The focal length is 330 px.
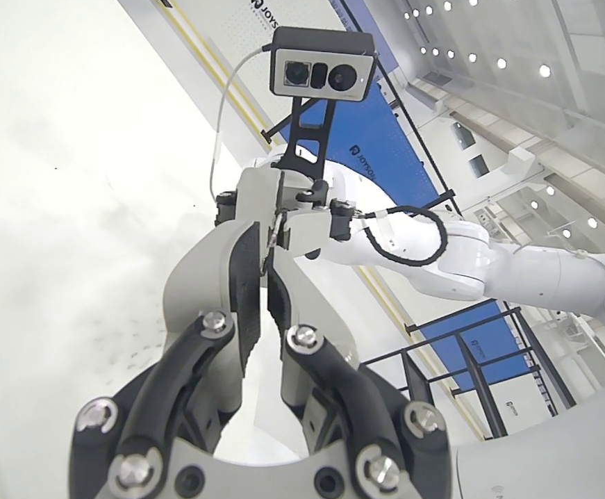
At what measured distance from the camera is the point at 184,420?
0.07 meters

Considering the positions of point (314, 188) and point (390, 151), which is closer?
point (314, 188)

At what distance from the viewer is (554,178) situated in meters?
5.57

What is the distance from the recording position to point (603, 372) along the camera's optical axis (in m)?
4.53

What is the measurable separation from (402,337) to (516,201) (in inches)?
142.39

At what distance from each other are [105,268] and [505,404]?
5298mm

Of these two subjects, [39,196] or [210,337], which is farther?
[39,196]

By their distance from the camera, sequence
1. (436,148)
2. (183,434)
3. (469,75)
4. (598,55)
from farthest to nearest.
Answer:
(469,75) → (436,148) → (598,55) → (183,434)

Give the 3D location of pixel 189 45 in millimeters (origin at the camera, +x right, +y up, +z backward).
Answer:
(-861, 1566, -2440)

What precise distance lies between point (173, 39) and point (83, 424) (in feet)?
9.18

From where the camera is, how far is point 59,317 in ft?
0.76

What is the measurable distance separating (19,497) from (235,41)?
9.489 feet

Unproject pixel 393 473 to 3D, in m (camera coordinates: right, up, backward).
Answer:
(0.017, -0.043, -0.064)

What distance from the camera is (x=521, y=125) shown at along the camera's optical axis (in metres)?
6.18

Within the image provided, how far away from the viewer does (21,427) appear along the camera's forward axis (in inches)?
7.17

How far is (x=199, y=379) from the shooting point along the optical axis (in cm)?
8.0

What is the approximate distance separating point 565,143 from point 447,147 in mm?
1736

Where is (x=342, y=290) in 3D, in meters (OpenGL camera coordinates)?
(0.357, -0.369, -3.082)

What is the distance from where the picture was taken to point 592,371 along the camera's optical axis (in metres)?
4.64

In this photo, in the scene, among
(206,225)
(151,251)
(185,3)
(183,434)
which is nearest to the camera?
(183,434)

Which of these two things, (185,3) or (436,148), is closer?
(185,3)

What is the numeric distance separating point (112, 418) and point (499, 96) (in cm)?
803.4

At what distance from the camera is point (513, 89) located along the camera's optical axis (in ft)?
20.75
